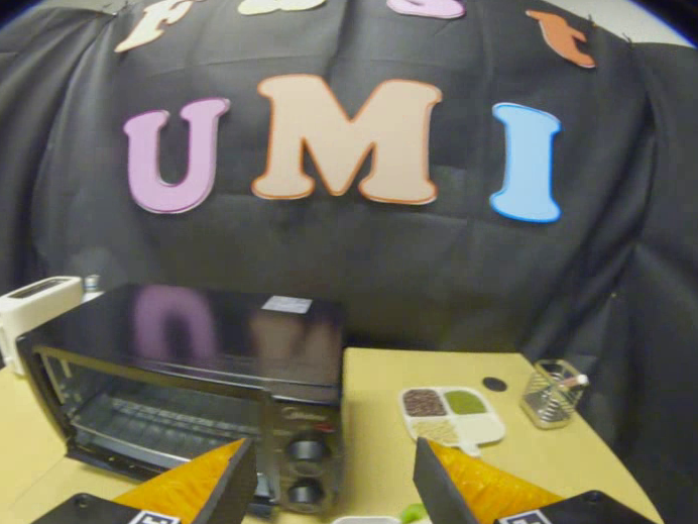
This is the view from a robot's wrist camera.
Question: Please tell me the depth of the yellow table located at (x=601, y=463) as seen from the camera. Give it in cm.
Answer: Approximately 28.0 centimetres

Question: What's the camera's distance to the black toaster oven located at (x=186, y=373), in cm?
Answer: Approximately 20.6 centimetres

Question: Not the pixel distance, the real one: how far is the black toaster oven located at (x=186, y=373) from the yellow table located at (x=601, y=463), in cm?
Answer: Approximately 54.6 centimetres

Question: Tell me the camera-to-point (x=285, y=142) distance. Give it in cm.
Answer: Approximately 62.6 centimetres

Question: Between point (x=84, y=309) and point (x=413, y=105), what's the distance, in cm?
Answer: Approximately 67.6 centimetres

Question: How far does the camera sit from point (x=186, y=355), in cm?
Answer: Approximately 23.0 centimetres

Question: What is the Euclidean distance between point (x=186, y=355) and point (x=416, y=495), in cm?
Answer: Approximately 29.4 centimetres

